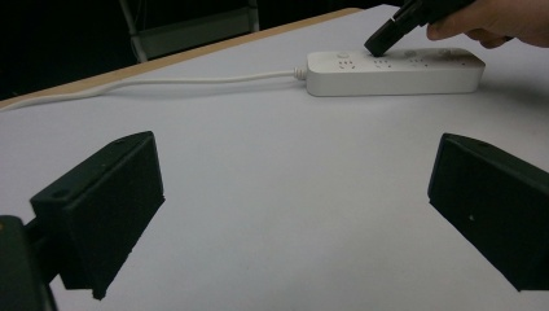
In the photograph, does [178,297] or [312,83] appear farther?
[312,83]

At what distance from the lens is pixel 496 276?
0.17 m

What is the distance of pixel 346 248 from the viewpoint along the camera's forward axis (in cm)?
18.8

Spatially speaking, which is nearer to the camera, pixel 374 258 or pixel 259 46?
pixel 374 258

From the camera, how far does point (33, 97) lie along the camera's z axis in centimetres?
38.9

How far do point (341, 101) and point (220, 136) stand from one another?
14.8cm

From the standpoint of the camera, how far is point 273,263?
7.17 inches

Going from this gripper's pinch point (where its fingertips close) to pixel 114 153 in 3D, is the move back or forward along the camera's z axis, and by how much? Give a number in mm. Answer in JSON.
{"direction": "back", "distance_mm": 36}

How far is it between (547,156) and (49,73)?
187.1cm

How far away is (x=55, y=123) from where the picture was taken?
333 mm

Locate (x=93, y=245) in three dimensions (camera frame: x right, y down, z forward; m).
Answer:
(-0.040, 0.020, 0.062)

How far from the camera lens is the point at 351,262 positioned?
0.18 metres

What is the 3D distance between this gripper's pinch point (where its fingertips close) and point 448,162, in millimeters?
51

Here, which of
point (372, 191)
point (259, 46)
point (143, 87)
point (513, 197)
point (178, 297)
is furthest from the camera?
point (259, 46)

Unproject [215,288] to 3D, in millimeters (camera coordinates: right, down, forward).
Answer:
(-36, 81, 171)

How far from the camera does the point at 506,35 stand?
0.29m

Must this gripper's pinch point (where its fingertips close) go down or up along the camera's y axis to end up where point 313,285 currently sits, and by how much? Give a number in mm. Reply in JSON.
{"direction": "down", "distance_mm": 77}

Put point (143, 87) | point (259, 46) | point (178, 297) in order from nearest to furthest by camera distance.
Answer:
point (178, 297) → point (143, 87) → point (259, 46)

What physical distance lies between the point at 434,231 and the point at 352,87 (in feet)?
0.64

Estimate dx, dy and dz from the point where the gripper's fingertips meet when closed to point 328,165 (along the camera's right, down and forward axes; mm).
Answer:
(38, 6, 140)

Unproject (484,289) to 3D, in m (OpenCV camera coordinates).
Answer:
(0.122, 0.078, 0.162)

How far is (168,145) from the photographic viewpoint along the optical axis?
0.29 metres

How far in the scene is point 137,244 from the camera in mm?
197

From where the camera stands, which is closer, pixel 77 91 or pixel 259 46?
pixel 77 91

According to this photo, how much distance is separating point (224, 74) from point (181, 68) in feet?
0.27

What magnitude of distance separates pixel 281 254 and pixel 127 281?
100 millimetres

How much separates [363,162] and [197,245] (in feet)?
0.51
